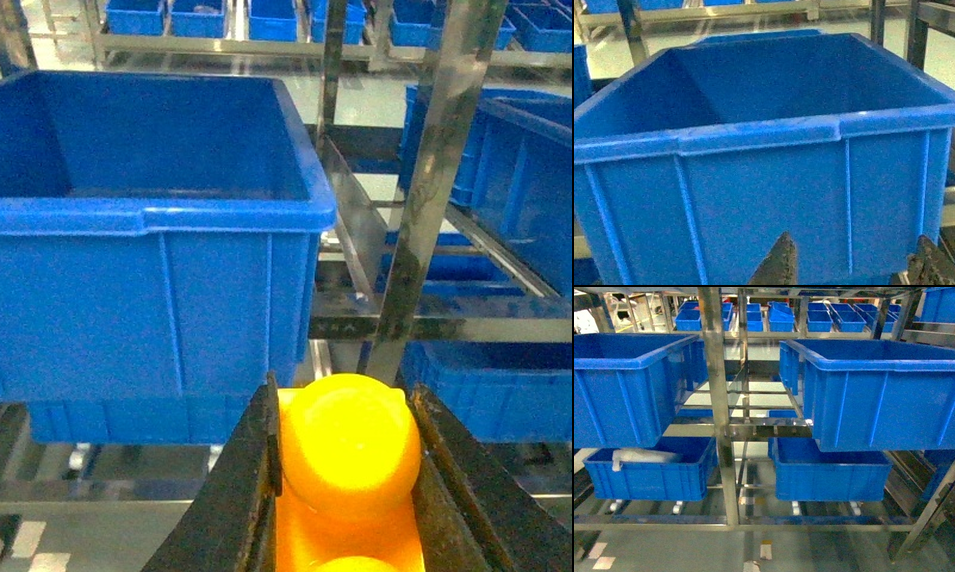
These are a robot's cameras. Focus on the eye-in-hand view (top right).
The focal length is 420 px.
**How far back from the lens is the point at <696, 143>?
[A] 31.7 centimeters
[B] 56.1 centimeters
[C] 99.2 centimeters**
A

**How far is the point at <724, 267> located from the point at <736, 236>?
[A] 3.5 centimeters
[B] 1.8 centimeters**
A

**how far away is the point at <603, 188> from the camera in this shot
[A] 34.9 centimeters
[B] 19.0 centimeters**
A

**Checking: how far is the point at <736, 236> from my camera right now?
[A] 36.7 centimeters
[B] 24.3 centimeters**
A

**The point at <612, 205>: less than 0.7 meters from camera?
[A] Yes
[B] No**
A

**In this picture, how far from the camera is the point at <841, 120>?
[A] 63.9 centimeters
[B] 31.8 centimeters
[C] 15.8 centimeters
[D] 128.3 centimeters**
B

